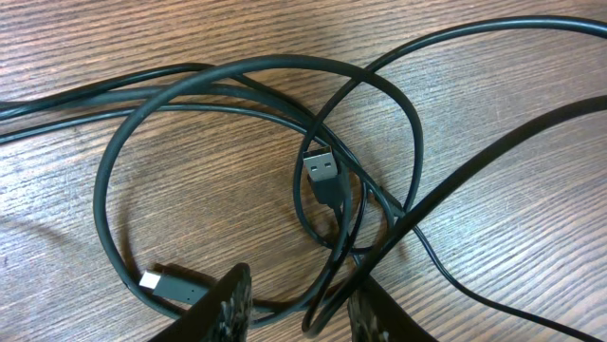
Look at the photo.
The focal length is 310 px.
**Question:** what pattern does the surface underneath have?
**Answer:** brown wood grain with fine dark streaks

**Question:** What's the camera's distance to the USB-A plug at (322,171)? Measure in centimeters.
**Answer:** Approx. 13.9 cm

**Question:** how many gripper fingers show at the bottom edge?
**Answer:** Two gripper fingers are visible.

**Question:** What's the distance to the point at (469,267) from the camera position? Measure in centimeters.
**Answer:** Approx. 20.3 cm

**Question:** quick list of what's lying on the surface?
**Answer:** black cables with metal-tipped connectors

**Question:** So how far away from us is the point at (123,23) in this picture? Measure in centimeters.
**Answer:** Approx. 12.5 cm

